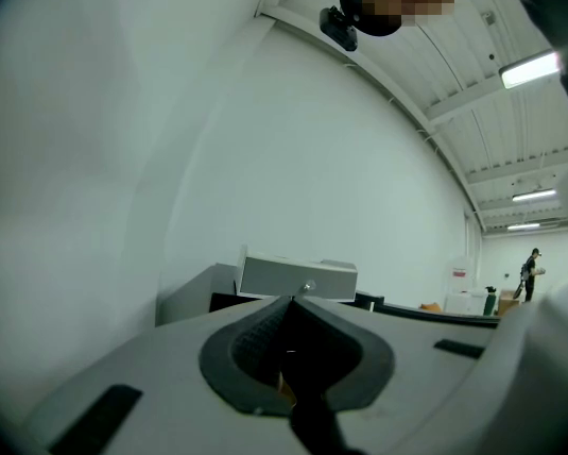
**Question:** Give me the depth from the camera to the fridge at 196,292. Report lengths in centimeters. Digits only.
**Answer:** 52.3

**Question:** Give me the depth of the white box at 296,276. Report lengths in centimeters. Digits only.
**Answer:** 27.9

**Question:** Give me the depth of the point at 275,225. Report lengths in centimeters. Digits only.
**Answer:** 65.6

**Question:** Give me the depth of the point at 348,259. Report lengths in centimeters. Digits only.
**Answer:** 79.8

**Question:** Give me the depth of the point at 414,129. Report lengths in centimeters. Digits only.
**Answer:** 133.0

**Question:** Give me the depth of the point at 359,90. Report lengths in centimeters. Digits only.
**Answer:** 97.8

